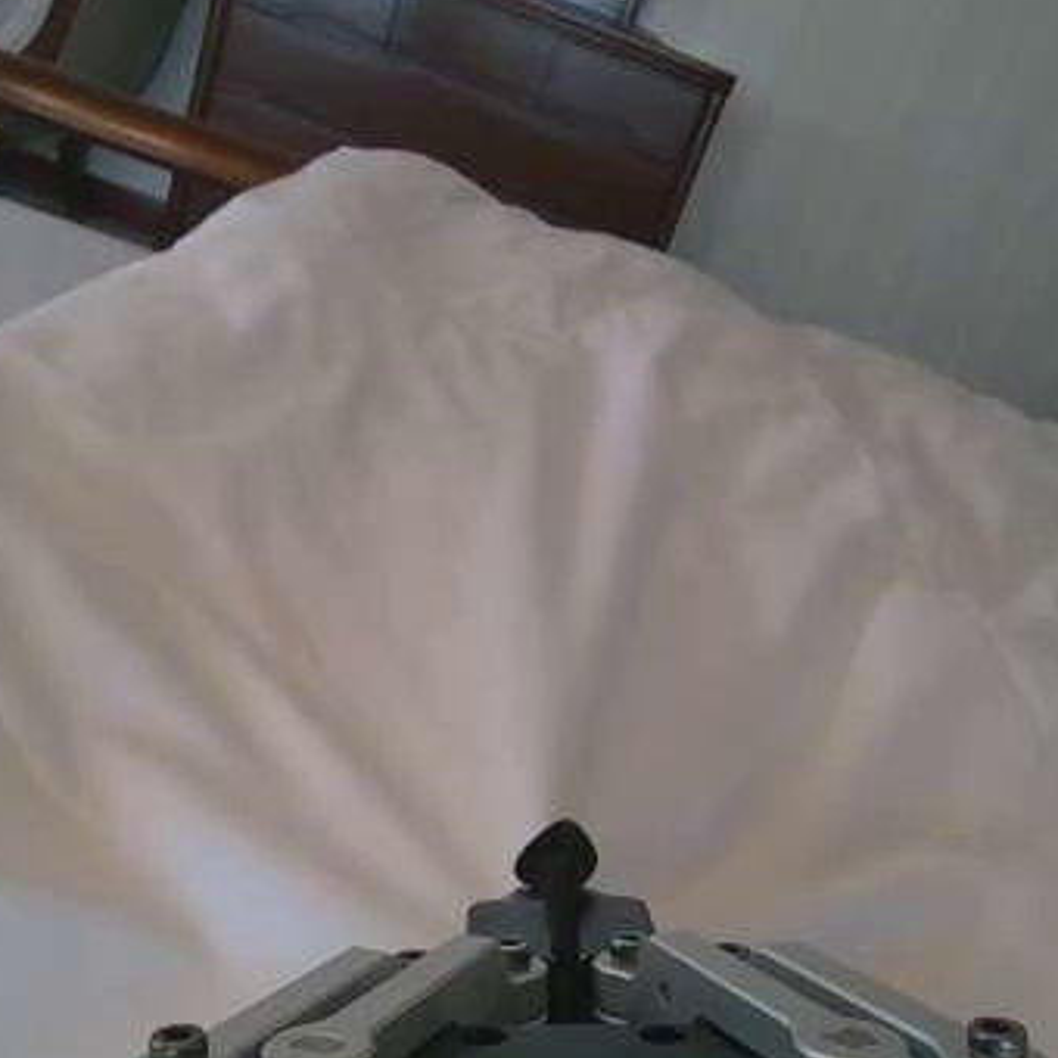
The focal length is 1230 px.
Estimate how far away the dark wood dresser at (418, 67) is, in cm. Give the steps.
Physical span ~ 114.5 cm
Opposite edges: (213, 3), (700, 156)
Apparent span = sqrt((700 - 213)**2 + (156 - 3)**2) = 510 px
Depth = focal length * physical span / apparent span = 1230 * 114.5 / 510 = 276.1 cm
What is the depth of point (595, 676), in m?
0.433
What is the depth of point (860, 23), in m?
3.095
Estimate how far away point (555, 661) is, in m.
0.432
